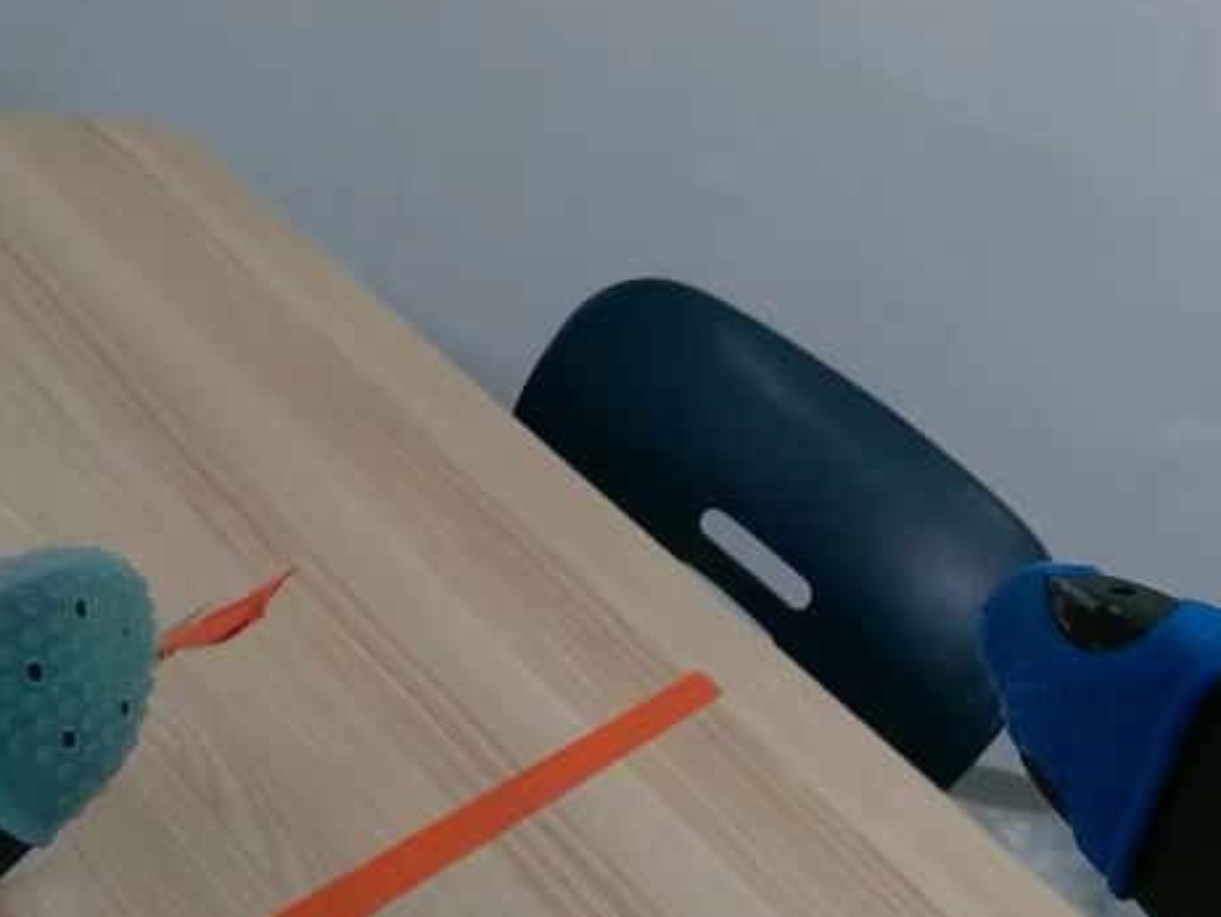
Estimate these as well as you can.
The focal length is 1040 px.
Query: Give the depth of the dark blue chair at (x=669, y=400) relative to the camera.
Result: Roughly 77.3 centimeters.
